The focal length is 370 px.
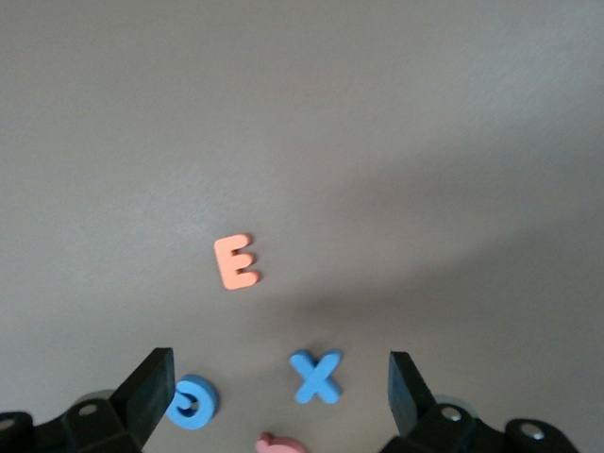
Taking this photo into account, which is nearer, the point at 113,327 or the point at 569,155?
the point at 569,155

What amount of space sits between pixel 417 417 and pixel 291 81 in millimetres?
183

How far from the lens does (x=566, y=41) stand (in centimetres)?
20.0

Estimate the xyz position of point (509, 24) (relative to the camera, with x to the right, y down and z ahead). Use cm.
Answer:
(11.3, -11.5, 20.1)

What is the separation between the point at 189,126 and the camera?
8.78 inches

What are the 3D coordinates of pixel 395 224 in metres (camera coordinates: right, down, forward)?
(0.054, -0.004, 0.216)

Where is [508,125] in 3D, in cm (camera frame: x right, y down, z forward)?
(11.5, -6.0, 20.6)

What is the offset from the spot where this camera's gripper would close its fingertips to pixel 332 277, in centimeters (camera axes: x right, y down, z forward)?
(2.7, -3.3, 5.9)

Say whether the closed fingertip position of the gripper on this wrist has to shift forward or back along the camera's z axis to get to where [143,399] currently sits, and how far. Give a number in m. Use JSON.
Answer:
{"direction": "back", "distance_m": 0.040}

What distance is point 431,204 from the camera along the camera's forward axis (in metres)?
0.214

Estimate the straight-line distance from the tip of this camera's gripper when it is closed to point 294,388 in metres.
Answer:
0.077

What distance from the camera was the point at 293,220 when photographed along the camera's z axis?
22.2cm

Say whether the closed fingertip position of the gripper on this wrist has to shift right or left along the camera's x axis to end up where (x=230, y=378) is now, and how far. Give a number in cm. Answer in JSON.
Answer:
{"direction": "left", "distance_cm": 3.7}

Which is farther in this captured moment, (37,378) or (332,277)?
(37,378)

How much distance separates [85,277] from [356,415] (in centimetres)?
19.6

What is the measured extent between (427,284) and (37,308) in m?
0.255

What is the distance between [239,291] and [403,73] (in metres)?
0.162

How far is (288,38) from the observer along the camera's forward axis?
21.3 cm

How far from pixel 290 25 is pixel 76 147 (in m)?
0.153

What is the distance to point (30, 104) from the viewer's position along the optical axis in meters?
0.231

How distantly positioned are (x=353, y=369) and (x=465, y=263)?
9.4 cm

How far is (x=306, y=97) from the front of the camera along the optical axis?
0.705ft

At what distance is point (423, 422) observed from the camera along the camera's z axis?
0.101 metres

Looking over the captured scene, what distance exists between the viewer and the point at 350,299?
0.223 metres
